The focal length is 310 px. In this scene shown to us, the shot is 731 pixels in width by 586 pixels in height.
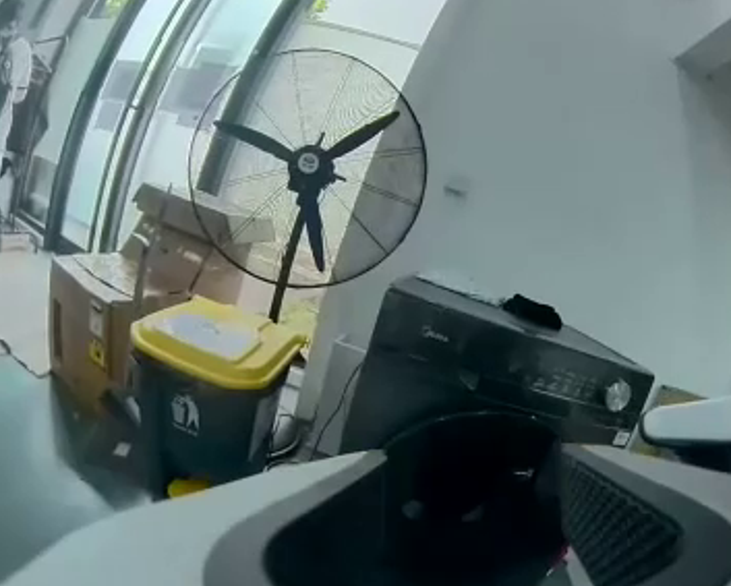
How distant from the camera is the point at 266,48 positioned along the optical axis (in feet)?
5.623

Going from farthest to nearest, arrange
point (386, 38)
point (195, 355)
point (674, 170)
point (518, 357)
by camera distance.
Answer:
point (386, 38) > point (674, 170) > point (195, 355) > point (518, 357)

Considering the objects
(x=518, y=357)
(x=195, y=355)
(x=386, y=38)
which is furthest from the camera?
(x=386, y=38)

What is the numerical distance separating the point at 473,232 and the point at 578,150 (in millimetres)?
624

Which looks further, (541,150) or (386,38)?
(386,38)

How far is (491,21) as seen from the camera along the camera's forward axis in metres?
1.117

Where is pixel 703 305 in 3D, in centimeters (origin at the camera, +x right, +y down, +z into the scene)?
(169.4, 5.4, 99.5)

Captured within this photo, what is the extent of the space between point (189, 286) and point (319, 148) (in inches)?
31.12

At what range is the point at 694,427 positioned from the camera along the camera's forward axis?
0.114 metres

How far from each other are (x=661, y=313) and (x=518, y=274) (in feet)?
2.617

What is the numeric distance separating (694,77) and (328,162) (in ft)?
6.307

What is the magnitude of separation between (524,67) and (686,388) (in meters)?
1.890

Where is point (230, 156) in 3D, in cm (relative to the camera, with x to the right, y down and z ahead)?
(-82.0, -78.6, 182.0)

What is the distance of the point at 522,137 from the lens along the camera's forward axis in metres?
1.150

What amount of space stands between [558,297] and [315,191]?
1.073 m

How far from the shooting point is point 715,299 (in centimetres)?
97.0

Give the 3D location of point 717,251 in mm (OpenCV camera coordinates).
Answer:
(1763, -245, 941)

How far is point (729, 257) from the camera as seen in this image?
3.022 ft

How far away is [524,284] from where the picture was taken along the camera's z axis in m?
1.221

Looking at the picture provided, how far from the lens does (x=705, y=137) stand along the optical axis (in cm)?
88.8

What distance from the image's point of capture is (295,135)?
3.713 ft

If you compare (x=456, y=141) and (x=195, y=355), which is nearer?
(x=195, y=355)

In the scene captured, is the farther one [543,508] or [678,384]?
[678,384]
